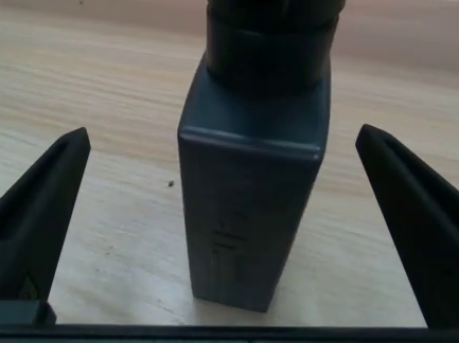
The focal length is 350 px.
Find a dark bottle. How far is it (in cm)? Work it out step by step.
Pixel: (254, 120)
Endpoints: (181, 117), (326, 139)
Span in pixels = √((326 - 181)² + (139 - 117)²) = 147 px
Real span ≈ 3.4 cm
Depth = focal length · real span / span in pixels = 350 · 3.4 / 147 = 8.1 cm
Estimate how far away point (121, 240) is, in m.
0.174
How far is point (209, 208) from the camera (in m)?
0.098
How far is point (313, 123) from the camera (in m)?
0.080
